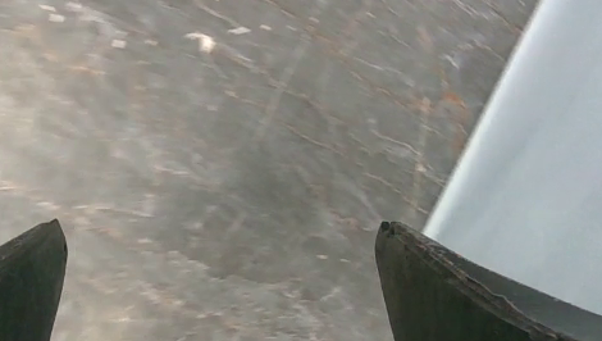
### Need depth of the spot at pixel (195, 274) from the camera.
The spot at pixel (195, 274) sits 0.275 meters from the camera.

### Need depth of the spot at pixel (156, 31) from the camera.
The spot at pixel (156, 31) sits 0.262 meters from the camera.

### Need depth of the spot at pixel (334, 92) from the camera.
The spot at pixel (334, 92) sits 0.285 meters from the camera.

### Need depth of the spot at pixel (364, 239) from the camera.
The spot at pixel (364, 239) sits 0.295 meters from the camera.

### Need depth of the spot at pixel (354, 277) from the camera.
The spot at pixel (354, 277) sits 0.295 meters from the camera.

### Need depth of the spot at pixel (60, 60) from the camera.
The spot at pixel (60, 60) sits 0.252 meters from the camera.

